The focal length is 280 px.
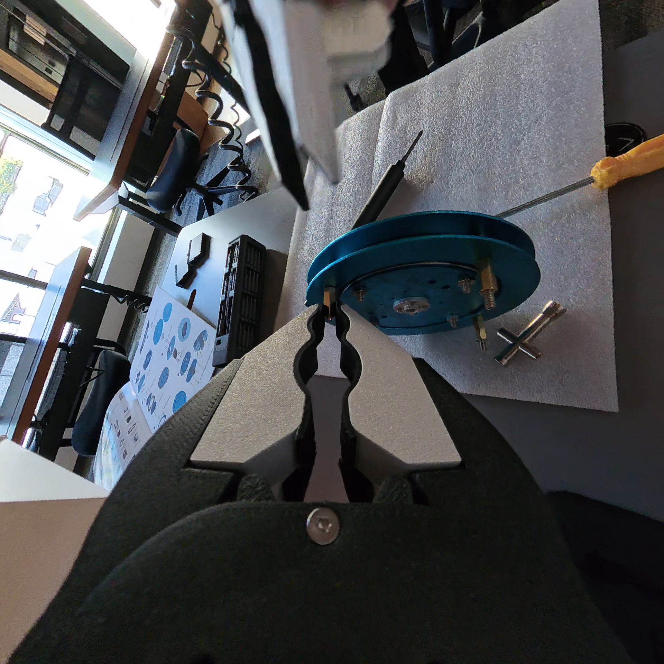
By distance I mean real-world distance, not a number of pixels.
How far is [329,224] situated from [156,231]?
3426 millimetres

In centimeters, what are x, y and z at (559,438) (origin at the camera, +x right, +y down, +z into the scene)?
(12.6, 5.9, 15.4)

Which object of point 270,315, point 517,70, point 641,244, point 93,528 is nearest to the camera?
point 93,528

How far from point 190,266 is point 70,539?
16.34 inches

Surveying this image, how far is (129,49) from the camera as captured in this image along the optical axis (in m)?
4.988

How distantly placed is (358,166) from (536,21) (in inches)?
6.77

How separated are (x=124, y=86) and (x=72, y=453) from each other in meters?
2.904

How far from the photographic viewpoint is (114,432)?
1.695ft

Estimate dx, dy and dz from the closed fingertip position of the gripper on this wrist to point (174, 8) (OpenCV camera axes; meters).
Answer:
(-0.680, -1.380, 1.048)

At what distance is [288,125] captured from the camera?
0.544 feet

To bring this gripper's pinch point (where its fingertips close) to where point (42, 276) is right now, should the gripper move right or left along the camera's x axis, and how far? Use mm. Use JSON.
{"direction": "left", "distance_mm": 2640}

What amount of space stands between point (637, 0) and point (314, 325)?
58.81 inches

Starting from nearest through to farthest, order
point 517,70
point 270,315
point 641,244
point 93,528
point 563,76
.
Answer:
point 93,528, point 641,244, point 563,76, point 517,70, point 270,315

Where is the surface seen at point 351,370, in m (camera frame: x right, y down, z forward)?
(0.007, 0.015, 0.107)

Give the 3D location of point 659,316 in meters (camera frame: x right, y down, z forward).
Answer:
(0.167, -0.008, 0.142)

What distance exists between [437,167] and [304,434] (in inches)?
10.29

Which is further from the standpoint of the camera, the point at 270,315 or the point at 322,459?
the point at 270,315

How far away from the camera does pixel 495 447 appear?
0.067 metres

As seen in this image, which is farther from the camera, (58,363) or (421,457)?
(58,363)

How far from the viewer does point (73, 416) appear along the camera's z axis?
5.248 ft

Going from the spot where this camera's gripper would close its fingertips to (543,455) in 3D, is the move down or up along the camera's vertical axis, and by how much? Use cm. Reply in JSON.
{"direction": "down", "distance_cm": 8.4}

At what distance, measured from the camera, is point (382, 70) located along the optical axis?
56.7 centimetres

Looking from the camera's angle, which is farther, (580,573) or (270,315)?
(270,315)

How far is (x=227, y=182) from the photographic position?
2.243 metres

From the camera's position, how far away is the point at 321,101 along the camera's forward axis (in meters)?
0.120

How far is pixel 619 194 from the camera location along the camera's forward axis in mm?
163

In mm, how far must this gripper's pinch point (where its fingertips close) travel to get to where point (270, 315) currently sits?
204
